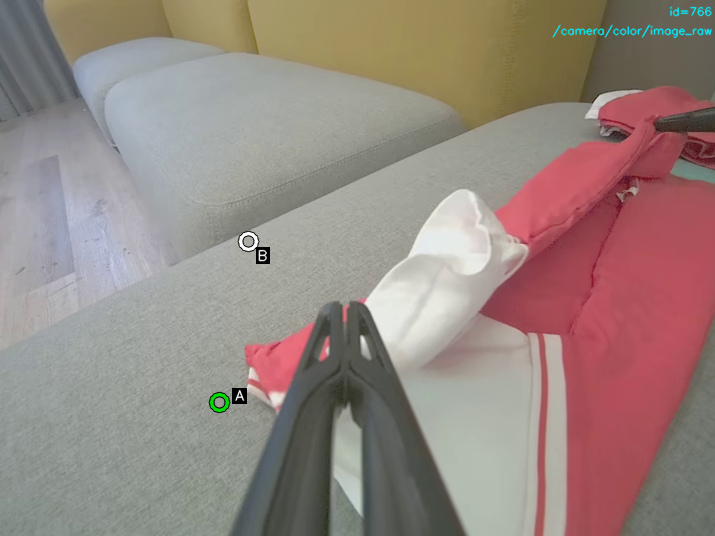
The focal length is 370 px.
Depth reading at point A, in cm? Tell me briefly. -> About 20.9cm from the camera.
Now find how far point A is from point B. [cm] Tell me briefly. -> 19.1cm
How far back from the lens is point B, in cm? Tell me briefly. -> I'd estimate 36.5cm.
